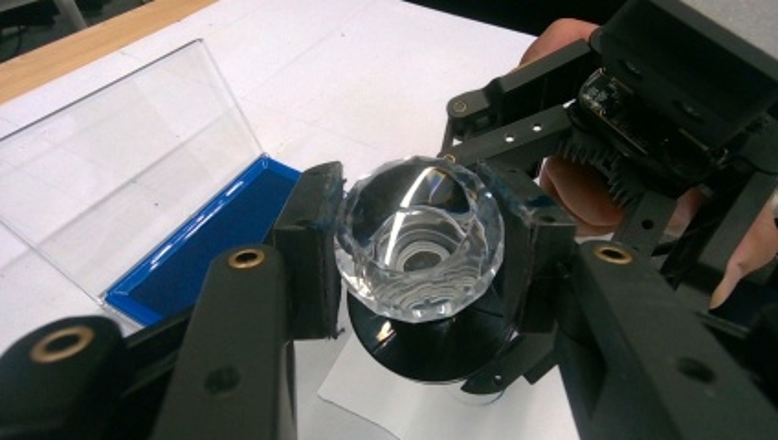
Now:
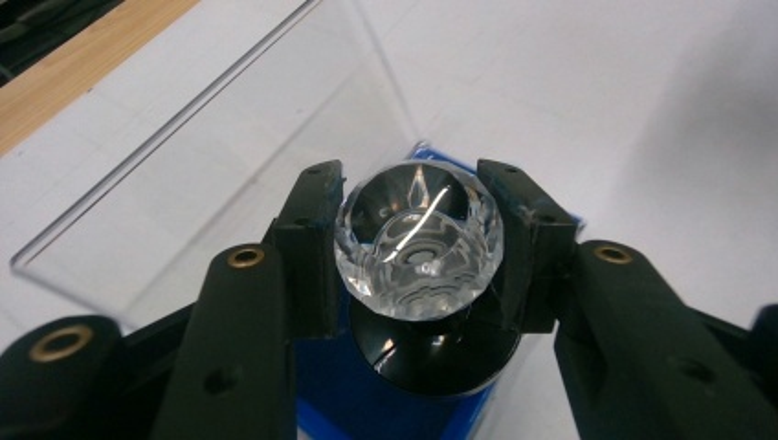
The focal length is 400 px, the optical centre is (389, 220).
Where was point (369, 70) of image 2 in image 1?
[237, 112]
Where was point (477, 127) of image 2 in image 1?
[311, 151]
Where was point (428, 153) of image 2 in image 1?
[269, 166]
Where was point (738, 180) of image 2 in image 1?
hidden
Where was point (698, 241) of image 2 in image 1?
hidden
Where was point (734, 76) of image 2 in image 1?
hidden
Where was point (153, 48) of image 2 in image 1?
[55, 86]
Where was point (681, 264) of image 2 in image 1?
hidden
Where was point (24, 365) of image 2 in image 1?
on the gripper
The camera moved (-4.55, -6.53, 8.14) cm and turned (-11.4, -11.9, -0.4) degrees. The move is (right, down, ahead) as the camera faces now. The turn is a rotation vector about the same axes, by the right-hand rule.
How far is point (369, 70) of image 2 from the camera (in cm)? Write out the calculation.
Same point in image 1: (237, 112)
Lens distortion: small
Without the rotation = (237, 112) rotated by (11.4, 11.9, 0.4) degrees = (320, 29)
Parallax in x = 320 − 369 = -49 px
Pixels from centre = 320 − 389 = -69 px
Depth = (focal length × move right − pixels from centre × move ahead) / parallax = (400 × (-4.55) − (-69) × 8.14) / (-49) = (-1820 − (-561.66)) / (-49) = -1258.34 / (-49) = 25.7 cm
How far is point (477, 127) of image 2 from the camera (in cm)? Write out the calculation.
Same point in image 1: (311, 151)
Lens distortion: small
Without the rotation = (311, 151) rotated by (11.4, 11.9, 0.4) degrees = (394, 67)
Parallax in x = 394 − 477 = -83 px
Pixels from centre = 394 − 389 = 5 px
Depth = (focal length × move right − pixels from centre × move ahead) / parallax = (400 × (-4.55) − 5 × 8.14) / (-83) = (-1820 − 40.7) / (-83) = -1860.7 / (-83) = 22.4 cm
